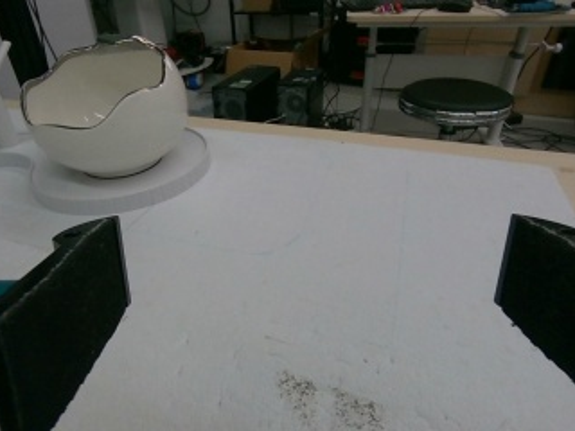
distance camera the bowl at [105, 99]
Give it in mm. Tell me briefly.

Roughly 367mm.

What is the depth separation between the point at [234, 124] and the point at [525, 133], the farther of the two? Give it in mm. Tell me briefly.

1625mm.

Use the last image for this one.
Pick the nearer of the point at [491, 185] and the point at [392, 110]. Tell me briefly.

Looks like the point at [491, 185].

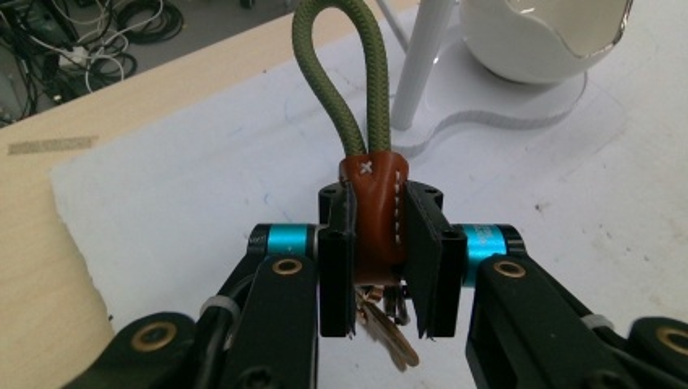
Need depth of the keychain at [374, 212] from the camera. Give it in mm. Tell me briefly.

104mm, roughly.

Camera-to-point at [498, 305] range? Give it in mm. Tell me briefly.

Maybe 63mm.

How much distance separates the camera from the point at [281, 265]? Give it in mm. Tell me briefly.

Around 73mm.

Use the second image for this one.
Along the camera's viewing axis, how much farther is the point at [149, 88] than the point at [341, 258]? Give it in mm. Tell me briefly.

256mm more distance.

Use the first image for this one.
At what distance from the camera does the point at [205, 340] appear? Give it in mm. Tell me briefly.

Roughly 213mm.

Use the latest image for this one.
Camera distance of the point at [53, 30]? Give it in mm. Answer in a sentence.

It's about 1107mm away.

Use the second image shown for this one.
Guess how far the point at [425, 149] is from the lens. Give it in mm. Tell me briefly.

Approximately 305mm.

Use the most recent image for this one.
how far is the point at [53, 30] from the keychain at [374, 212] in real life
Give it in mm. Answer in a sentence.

That's roughly 1463mm.

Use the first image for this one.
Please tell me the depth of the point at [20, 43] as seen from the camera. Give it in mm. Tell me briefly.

About 1338mm from the camera.

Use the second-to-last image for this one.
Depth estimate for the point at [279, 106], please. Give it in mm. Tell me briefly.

Maybe 1823mm.

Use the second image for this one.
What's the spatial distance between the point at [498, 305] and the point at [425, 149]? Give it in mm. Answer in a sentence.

I get 253mm.

